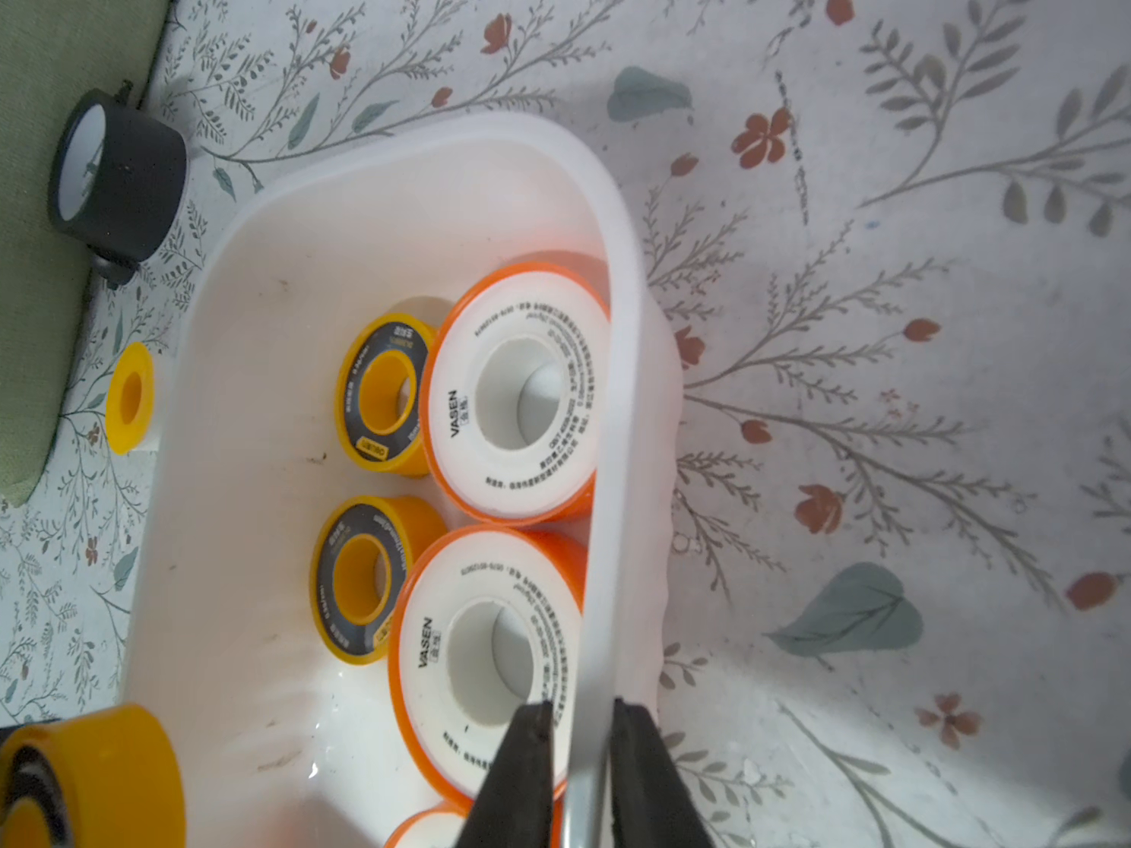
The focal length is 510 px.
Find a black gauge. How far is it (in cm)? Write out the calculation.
Location: (116, 182)
Edges: (79, 239), (153, 118)
Size in the image = √((153 - 79)² + (239 - 118)²) = 142 px
Actual size ≈ 8.4 cm
Distance from the camera = focal length × actual size / size in the image = 510 × 8.4 / 142 = 30.2 cm
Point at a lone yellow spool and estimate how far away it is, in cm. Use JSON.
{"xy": [128, 399], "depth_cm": 28.4}
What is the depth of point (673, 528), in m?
0.148
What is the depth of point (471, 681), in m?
0.149
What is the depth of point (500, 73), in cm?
20.5
